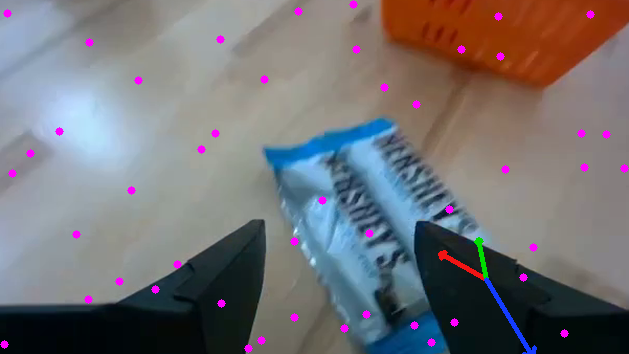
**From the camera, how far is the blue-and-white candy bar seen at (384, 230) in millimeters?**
about 122mm

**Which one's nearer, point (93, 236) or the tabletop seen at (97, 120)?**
point (93, 236)

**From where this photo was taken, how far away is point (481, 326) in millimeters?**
about 73mm

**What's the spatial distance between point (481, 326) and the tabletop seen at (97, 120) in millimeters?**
about 177mm

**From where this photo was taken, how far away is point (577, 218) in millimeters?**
about 136mm

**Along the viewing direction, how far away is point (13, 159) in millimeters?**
about 151mm

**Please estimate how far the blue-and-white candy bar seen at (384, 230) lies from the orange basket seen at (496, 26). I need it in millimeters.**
about 102mm

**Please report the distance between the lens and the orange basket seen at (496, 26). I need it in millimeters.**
about 146mm

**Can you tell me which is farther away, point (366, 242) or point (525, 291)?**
point (366, 242)

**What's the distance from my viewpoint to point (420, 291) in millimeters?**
about 113mm

